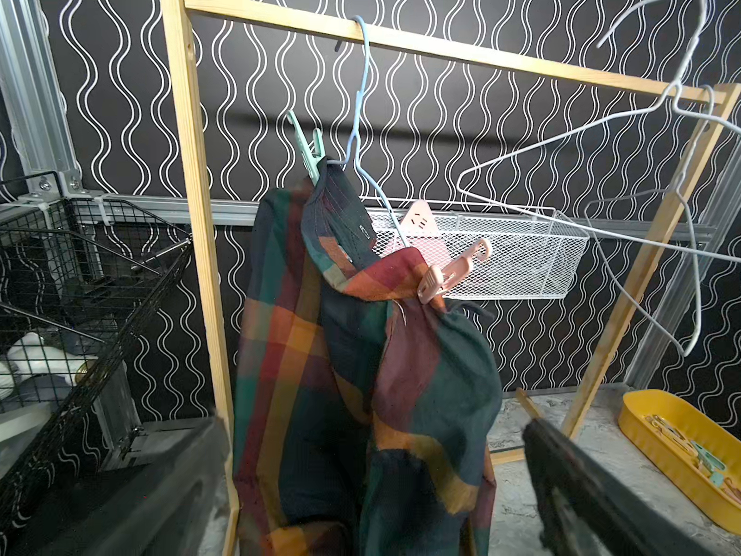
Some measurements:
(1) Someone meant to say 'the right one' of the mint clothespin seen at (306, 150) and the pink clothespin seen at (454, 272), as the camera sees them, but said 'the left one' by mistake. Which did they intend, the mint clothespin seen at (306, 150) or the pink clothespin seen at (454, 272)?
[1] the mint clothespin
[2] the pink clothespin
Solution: [2]
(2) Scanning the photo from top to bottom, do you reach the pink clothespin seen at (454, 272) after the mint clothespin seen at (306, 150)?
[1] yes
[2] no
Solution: [1]
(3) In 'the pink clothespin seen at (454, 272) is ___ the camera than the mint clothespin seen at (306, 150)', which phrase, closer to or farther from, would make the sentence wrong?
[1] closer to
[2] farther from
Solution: [2]
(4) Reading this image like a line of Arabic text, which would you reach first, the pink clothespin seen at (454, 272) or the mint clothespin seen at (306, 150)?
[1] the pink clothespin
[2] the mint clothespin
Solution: [1]
